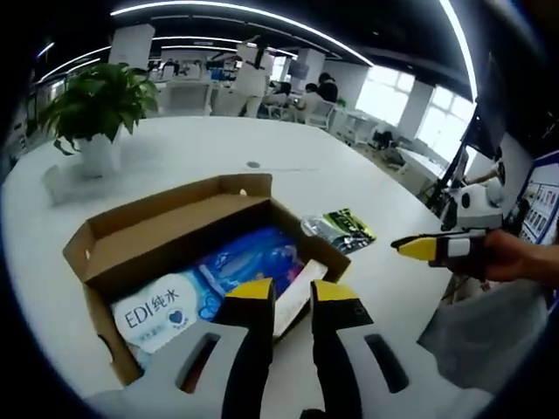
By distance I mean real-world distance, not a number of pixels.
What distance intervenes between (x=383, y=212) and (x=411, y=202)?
10.73 inches

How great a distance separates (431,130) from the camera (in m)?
3.476

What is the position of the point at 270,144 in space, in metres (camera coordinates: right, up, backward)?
(-0.068, 0.233, -0.716)

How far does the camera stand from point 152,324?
0.381ft

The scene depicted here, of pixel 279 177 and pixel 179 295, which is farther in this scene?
pixel 279 177

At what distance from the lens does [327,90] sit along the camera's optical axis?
3001 millimetres

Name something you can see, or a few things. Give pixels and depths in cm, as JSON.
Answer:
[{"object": "white wipes pack", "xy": [157, 315], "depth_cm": 12.6}, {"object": "blue soft pack", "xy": [249, 261], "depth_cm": 21.3}]

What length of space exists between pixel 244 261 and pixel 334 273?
121 mm

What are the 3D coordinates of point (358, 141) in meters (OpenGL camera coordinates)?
(1.464, 1.254, -3.490)

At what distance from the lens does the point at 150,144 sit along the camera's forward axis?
0.497 m

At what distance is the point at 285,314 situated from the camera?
0.171m

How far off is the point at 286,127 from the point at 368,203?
680 mm

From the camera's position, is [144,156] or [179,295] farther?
[144,156]

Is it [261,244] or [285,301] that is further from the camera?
[261,244]

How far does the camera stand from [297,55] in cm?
524.8

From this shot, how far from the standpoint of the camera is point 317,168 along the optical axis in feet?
2.102

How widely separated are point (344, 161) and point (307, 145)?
186 mm

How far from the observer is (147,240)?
0.180 m
